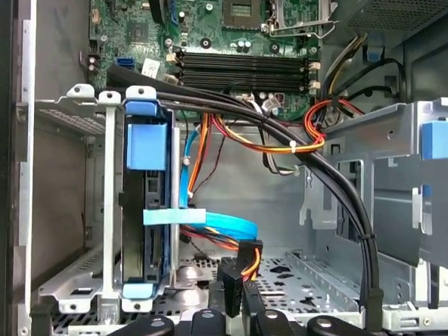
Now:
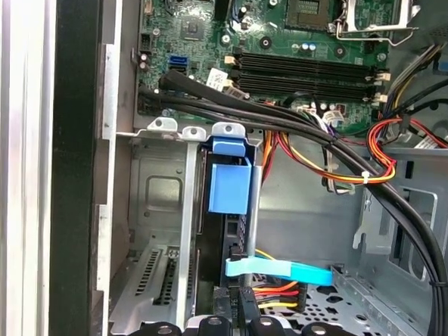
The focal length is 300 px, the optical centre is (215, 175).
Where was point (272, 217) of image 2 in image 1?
[227, 207]
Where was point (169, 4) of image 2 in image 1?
[114, 13]
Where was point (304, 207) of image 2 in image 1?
[257, 196]
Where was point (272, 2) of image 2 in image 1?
[208, 8]
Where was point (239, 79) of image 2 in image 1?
[182, 76]
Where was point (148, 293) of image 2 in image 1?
[89, 270]
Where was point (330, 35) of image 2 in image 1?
[264, 34]
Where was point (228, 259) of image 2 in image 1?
[145, 210]
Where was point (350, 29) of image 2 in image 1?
[280, 27]
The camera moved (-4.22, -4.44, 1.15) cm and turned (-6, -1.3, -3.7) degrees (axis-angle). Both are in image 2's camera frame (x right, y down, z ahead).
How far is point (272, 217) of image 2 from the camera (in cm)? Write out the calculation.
In image 1: (227, 207)
Lens distortion: small
With the camera's turn undone = (227, 207) rotated by (6, 1.3, 3.7) degrees = (233, 176)
Parallax in y = 176 - 217 = -41 px
Pixels from centre = 176 - 175 = 1 px
Depth = (focal length * move down - pixels from centre * move ahead) / parallax = (300 * (-4.44) - 1 * 1.15) / (-41) = (-1332 - 1.15) / (-41) = -1333.15 / (-41) = 32.5 cm
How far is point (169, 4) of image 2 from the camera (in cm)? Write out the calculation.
In image 1: (114, 13)
Lens distortion: small
With the camera's turn undone = (114, 13) rotated by (6, 1.3, 3.7) degrees = (127, -35)
Parallax in x = 127 - 169 = -42 px
Pixels from centre = 127 - 215 = -88 px
Depth = (focal length * move right - pixels from centre * move ahead) / parallax = (300 * (-4.22) - (-88) * 1.15) / (-42) = (-1266 - (-101.2)) / (-42) = -1164.8 / (-42) = 27.7 cm
